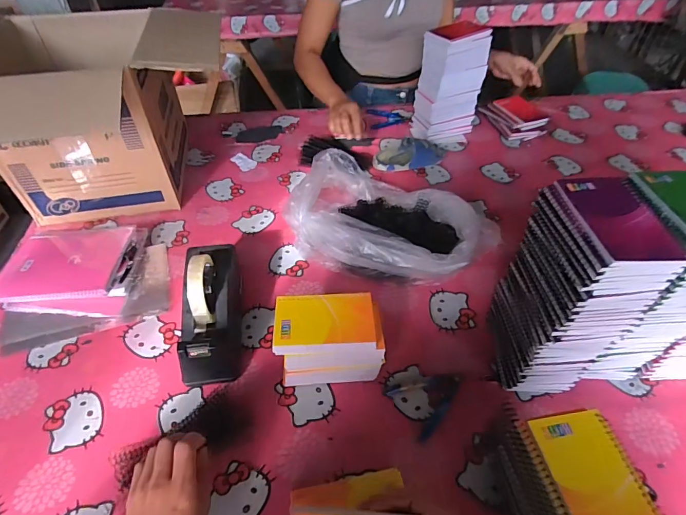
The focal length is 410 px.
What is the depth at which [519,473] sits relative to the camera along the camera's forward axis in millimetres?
452

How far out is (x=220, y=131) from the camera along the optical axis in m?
1.121

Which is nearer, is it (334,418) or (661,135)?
(334,418)

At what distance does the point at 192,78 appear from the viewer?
255.9 centimetres

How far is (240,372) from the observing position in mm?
614

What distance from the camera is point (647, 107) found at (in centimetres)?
124.2

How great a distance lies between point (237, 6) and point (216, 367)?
2.165m

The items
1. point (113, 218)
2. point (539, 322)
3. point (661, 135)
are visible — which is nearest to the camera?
point (539, 322)

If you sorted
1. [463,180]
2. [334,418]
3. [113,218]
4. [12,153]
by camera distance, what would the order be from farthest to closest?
[463,180], [113,218], [12,153], [334,418]

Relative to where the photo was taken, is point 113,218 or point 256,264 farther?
point 113,218

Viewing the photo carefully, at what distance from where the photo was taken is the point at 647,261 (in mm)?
389

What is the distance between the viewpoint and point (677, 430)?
561 millimetres

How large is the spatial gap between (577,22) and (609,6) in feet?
0.527

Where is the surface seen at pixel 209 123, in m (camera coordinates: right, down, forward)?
(-0.374, -0.376, 1.152)

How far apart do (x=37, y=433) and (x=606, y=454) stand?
0.688 metres

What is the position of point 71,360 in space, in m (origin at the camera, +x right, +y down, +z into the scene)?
(-0.422, 0.160, 0.638)

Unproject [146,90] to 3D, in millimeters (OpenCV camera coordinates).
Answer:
(-363, -308, 761)

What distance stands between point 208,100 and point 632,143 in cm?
196.3

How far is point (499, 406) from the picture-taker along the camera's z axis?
0.565 m

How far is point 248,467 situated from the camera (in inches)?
20.65

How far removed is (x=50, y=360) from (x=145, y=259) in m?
0.241

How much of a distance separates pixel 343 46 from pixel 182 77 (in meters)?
1.744

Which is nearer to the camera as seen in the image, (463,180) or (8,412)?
(8,412)
